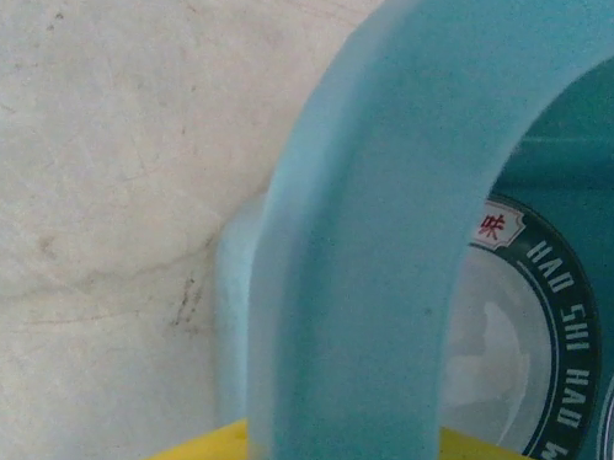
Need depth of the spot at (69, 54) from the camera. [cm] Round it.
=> 19
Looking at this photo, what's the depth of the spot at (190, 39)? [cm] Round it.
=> 21
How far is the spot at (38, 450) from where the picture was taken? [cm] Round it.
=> 19
